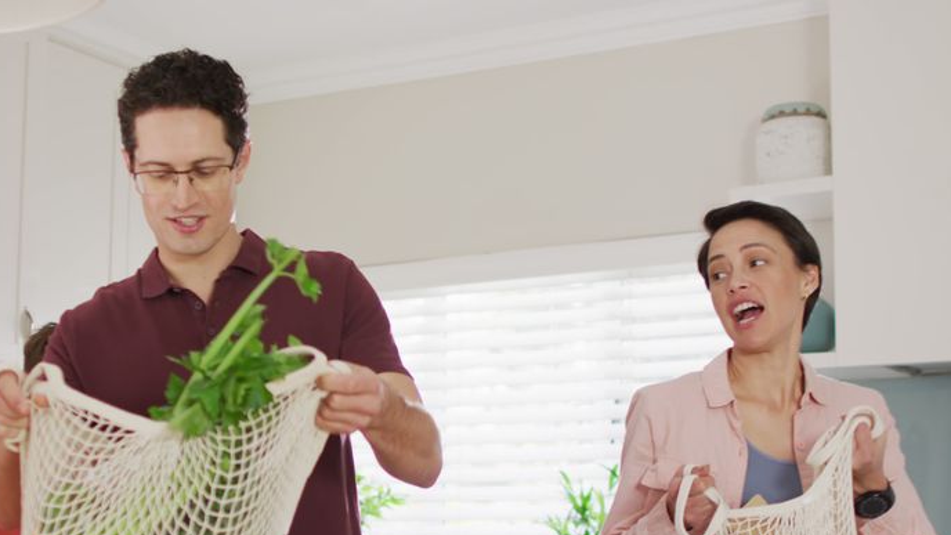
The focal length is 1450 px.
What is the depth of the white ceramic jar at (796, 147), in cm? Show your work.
Endpoints: (790, 101), (790, 180)
Actual span ≈ 20.9 cm
Apparent span = 180 − 101 = 79 px
Depth = focal length × actual span ÷ apparent span = 1450 × 20.9 ÷ 79 = 383.6 cm
